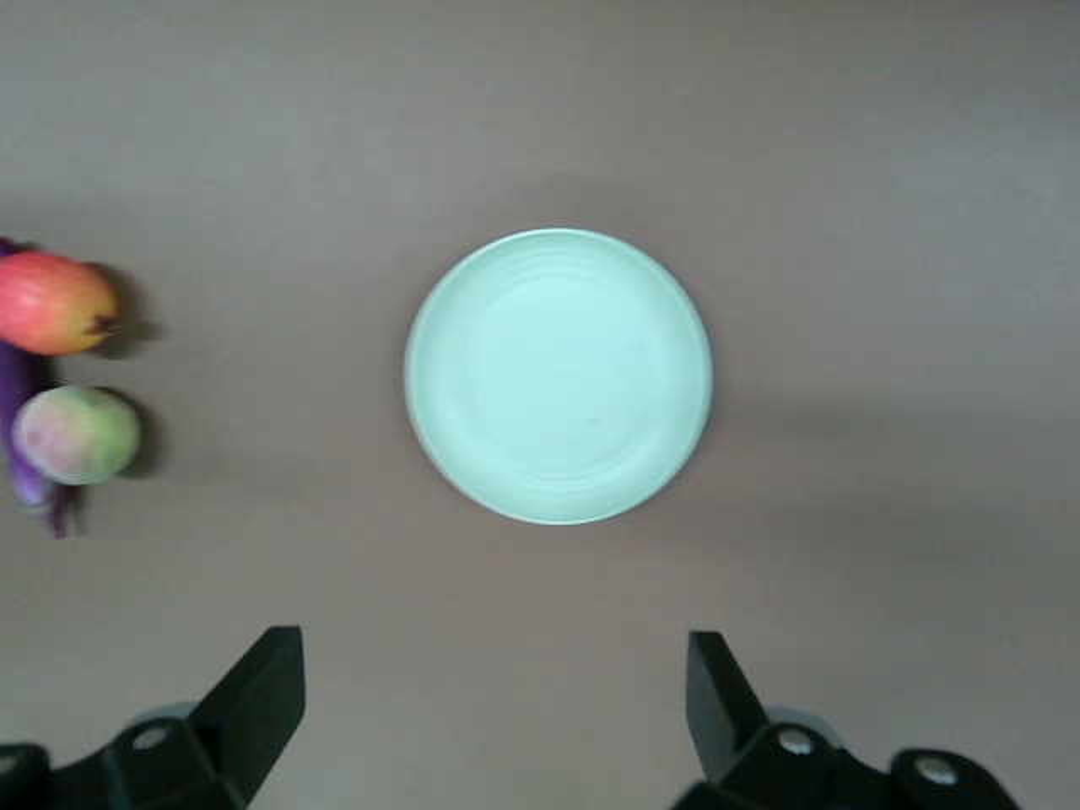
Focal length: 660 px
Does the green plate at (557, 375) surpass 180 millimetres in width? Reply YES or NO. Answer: YES
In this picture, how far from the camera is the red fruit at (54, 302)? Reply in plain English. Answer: In camera coordinates, the red fruit at (54, 302) has a depth of 468 millimetres.
